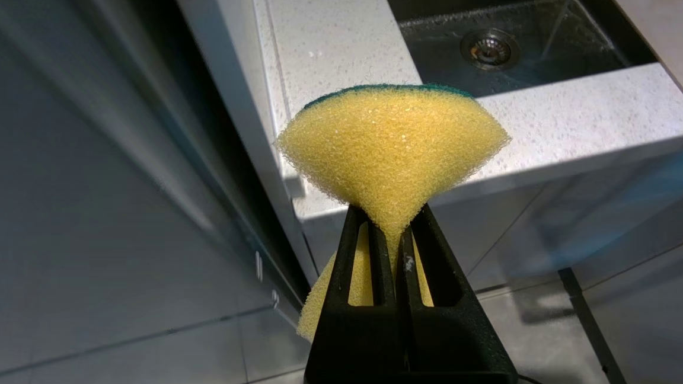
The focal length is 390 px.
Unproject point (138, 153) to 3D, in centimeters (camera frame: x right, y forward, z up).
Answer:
(-7.7, 15.0, 1.4)

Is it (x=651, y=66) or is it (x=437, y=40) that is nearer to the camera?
(x=651, y=66)

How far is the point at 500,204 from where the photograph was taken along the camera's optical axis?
473 mm

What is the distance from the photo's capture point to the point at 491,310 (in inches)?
44.27

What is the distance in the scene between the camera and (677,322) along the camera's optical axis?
744 mm

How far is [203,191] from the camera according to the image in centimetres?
22.2

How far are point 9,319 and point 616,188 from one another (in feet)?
2.23

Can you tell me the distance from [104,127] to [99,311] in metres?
0.21

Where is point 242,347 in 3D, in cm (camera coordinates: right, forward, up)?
(-13.9, 54.1, -22.0)

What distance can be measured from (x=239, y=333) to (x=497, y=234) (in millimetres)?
404

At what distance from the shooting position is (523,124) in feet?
1.33

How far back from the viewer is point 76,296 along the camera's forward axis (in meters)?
0.25

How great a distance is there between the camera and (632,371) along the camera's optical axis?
0.91 metres

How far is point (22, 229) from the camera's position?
0.17m

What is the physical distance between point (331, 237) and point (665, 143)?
1.225 feet

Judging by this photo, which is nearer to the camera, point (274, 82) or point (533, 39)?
point (274, 82)

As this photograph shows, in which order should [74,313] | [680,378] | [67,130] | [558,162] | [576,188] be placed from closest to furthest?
[67,130] → [74,313] → [558,162] → [576,188] → [680,378]
